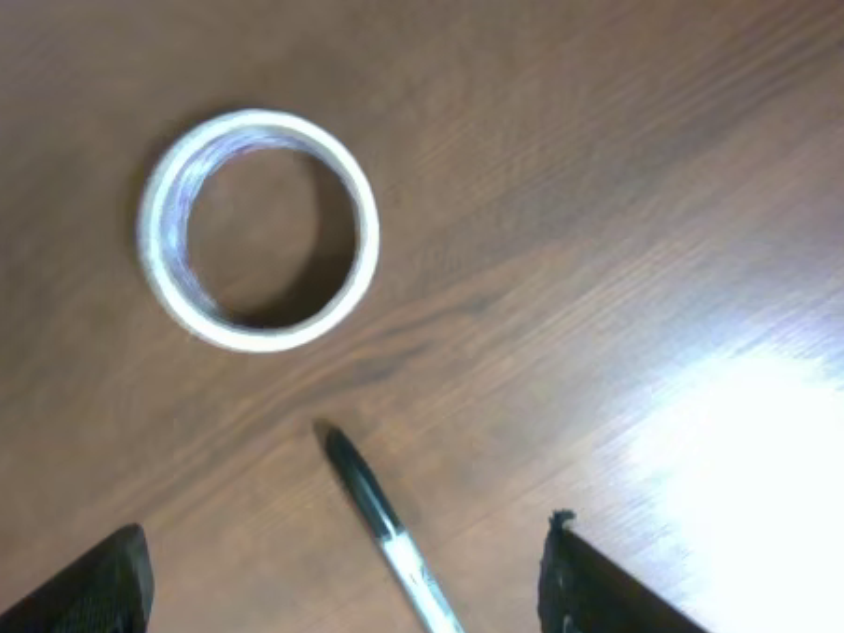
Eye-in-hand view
width of the pale tape roll in scene	9.3 cm
the pale tape roll range from camera	23.6 cm
